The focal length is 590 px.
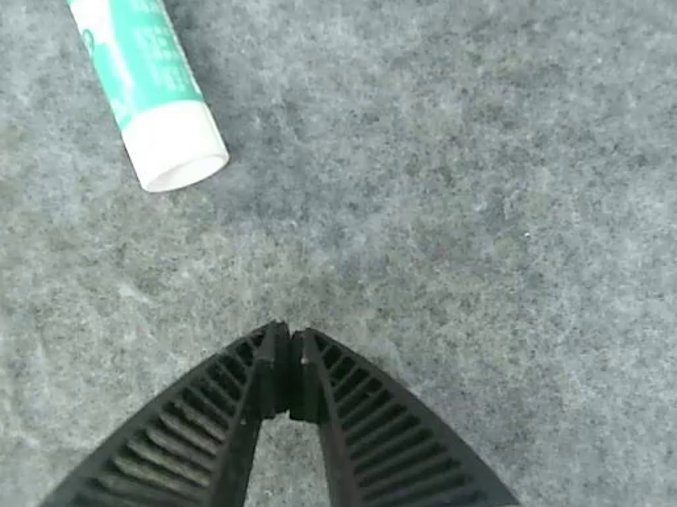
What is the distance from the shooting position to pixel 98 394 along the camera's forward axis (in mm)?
133

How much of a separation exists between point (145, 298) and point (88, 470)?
0.186 ft

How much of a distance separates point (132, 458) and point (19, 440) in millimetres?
58

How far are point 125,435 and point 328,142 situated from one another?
3.18 inches

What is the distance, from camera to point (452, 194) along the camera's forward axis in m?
0.14

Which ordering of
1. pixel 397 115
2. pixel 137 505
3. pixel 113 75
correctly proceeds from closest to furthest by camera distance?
pixel 137 505
pixel 113 75
pixel 397 115

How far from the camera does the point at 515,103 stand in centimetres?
14.8

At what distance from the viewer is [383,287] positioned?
140 mm

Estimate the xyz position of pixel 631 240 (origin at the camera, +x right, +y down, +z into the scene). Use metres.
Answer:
(0.072, -0.003, 0.146)

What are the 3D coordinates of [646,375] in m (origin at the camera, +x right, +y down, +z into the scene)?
(0.073, 0.029, 0.142)

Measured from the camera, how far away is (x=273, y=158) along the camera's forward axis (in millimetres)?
142

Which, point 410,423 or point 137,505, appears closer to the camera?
point 137,505

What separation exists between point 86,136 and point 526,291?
0.361 feet

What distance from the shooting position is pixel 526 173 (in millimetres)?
146

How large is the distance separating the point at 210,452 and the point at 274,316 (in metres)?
0.05

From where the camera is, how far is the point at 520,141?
14.7 centimetres

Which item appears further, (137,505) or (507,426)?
(507,426)

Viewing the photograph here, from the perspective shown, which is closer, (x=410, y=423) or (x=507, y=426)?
(x=410, y=423)

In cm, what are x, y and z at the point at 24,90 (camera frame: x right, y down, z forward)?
(-7.3, -3.8, 13.9)

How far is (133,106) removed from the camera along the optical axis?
124mm

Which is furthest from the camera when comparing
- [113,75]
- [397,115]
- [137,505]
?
[397,115]

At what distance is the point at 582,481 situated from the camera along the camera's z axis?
0.14 m

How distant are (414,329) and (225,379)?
48mm
